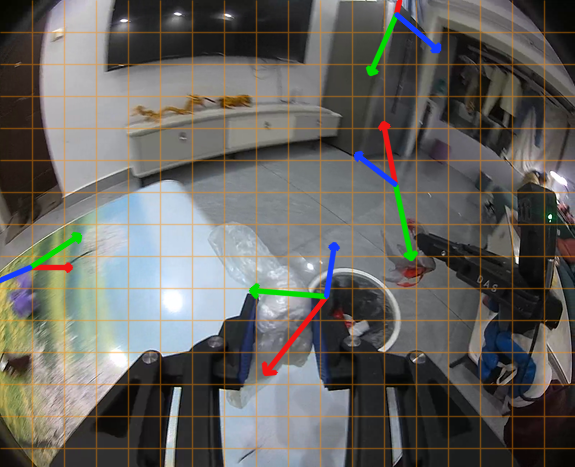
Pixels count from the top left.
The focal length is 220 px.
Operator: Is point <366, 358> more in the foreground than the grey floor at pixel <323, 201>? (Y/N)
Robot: Y
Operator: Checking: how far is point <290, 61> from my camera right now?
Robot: 1.39 m
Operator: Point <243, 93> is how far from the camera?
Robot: 1.42 m
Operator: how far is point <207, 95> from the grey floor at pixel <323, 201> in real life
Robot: 1.13 m
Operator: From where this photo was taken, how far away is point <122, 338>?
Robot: 0.18 m
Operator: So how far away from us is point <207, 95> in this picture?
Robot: 1.25 m
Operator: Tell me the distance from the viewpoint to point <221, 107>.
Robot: 1.31 m
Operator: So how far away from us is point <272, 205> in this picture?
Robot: 1.20 m
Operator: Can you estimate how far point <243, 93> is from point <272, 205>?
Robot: 1.01 m
